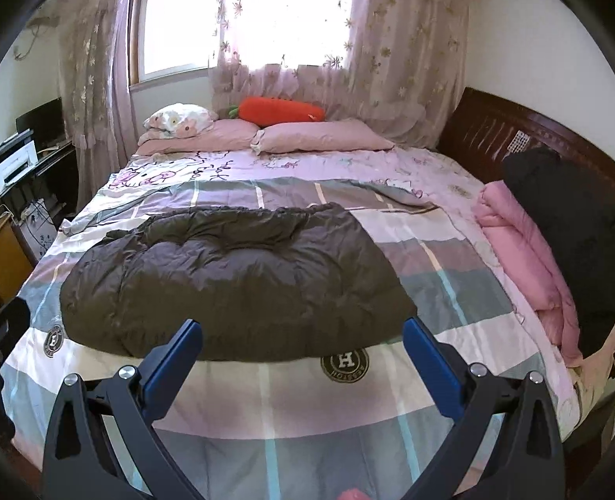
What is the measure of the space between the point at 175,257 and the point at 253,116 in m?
1.21

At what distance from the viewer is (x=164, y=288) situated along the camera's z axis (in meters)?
0.30

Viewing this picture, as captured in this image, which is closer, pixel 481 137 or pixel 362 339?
pixel 362 339

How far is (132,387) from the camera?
60mm

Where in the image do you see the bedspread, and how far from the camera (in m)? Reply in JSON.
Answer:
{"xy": [344, 362], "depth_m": 0.370}

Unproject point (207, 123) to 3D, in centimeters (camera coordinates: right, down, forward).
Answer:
(-53.2, -67.8, 108.3)

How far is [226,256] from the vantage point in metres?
0.36

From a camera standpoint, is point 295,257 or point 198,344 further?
point 295,257

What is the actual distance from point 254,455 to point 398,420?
0.23 meters

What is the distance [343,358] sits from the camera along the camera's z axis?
1.234ft

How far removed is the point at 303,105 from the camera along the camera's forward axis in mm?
1293

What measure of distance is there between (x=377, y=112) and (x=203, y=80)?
46.58 inches

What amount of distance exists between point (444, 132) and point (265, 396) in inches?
77.51

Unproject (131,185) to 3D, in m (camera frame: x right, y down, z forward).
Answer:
(-0.748, -0.279, 0.801)

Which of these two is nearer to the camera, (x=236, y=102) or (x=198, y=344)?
(x=198, y=344)

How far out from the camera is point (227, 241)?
38.9cm

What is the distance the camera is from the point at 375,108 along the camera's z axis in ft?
4.52

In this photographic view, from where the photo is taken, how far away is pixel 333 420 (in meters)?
0.30
